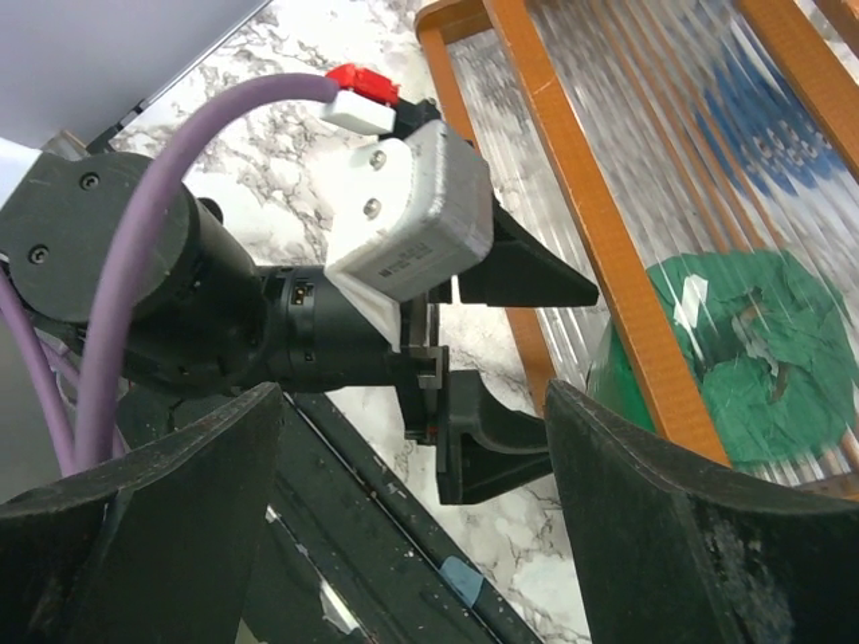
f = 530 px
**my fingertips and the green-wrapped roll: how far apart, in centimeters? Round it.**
17 centimeters

